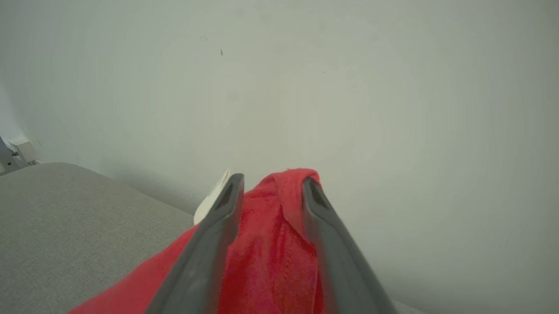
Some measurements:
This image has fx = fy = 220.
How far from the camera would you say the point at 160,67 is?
40.3 cm
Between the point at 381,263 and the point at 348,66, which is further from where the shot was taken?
The point at 381,263
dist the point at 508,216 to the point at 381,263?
21.0 cm
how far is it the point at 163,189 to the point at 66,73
39.6 cm
